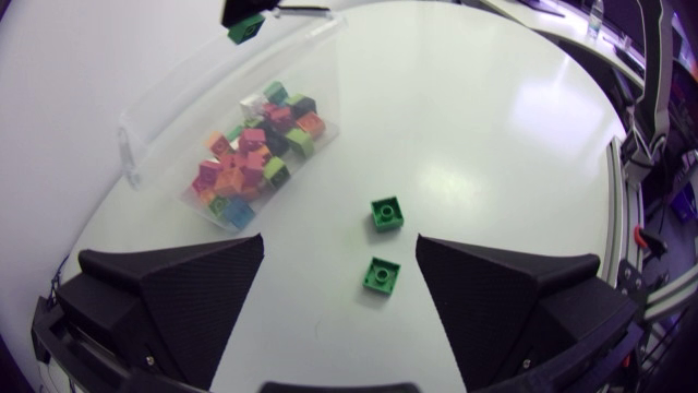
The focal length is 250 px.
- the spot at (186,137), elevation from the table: 6.7 inches
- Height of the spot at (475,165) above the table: 0.0 inches
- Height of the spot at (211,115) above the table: 6.7 inches
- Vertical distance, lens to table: 10.7 inches
